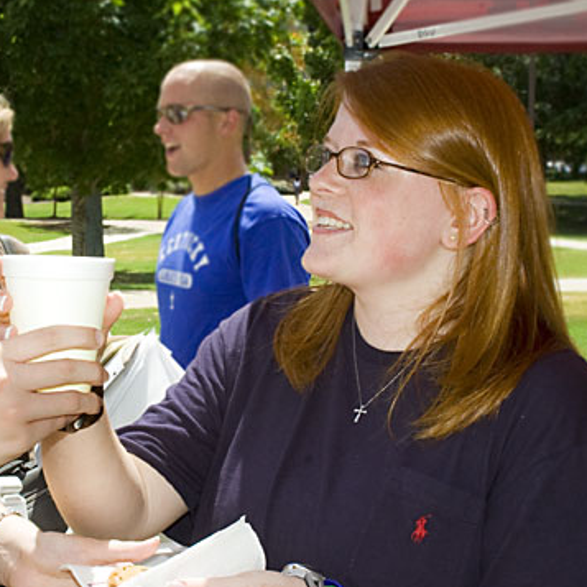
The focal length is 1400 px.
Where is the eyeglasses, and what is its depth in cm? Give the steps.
Location: (355, 163)
Opposite edges: (306, 155), (457, 183)
Apparent size = √((457 - 306)² + (183 - 155)²) = 154 px
Physical size ≈ 15.1 cm
Distance = focal length · physical size / apparent size = 1400 · 15.1 / 154 = 137.3 cm
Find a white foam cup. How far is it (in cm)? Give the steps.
Location: (58, 295)
Opposite edges: (4, 255), (99, 328)
Apparent size = √((99 - 4)² + (328 - 255)²) = 120 px
Physical size ≈ 9.0 cm
Distance = focal length · physical size / apparent size = 1400 · 9.0 / 120 = 105.0 cm
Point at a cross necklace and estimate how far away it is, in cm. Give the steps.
Location: (359, 382)
Opposite edges: (352, 323), (367, 413)
Apparent size = √((367 - 352)² + (413 - 323)²) = 91 px
Physical size ≈ 8.7 cm
Distance = focal length · physical size / apparent size = 1400 · 8.7 / 91 = 133.8 cm
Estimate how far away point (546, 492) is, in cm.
118.6
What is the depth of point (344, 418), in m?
1.33
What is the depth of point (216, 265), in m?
2.46
